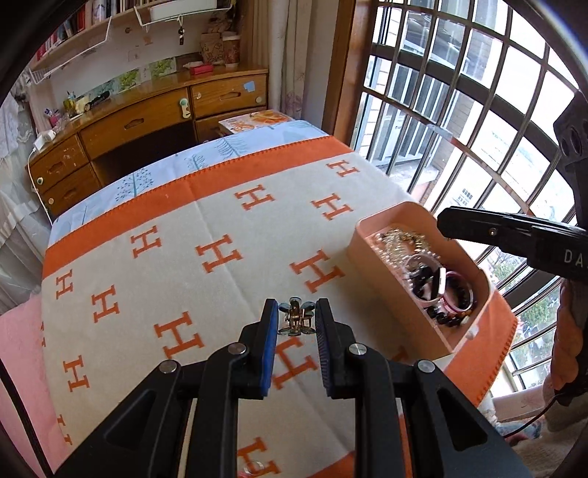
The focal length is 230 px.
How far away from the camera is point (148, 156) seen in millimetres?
802

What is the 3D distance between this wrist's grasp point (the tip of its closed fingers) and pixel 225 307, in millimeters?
125

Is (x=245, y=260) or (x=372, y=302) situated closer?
(x=372, y=302)

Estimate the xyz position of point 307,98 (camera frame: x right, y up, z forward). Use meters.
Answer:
(0.066, 0.687, 0.861)

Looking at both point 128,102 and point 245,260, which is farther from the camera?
point 128,102

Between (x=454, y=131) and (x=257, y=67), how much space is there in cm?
83.6

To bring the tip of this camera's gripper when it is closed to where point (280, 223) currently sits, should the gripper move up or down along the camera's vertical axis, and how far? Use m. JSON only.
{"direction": "up", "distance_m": 0.069}

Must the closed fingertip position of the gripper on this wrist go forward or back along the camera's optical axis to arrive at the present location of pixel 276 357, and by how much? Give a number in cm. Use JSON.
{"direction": "forward", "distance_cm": 7.2}

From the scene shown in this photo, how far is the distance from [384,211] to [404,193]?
14.0 centimetres

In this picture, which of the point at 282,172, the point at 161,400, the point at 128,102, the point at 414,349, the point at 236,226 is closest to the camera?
the point at 161,400

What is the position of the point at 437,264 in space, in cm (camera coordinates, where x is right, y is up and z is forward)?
(17.8, -1.8, 23.6)

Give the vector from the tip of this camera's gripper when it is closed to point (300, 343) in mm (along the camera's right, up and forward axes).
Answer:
(8, -59, 82)

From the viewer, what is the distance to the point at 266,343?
0.083m

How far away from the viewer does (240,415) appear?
0.543ft

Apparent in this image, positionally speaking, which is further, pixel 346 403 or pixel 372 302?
pixel 372 302

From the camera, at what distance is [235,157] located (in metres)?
0.394

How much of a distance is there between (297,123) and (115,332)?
0.562 meters

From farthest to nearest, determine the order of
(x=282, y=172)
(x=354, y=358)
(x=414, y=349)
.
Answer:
(x=282, y=172), (x=414, y=349), (x=354, y=358)

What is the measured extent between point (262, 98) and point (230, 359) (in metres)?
1.053

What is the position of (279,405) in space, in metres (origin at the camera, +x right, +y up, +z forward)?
(-0.012, -0.145, 0.174)

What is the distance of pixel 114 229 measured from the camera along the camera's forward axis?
278mm

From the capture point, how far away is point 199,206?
0.313 m

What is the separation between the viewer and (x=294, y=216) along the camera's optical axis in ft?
1.018

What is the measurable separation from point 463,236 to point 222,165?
1.242 feet

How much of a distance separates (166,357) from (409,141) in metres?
1.717

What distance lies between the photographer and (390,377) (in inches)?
2.45

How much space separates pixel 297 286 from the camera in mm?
250
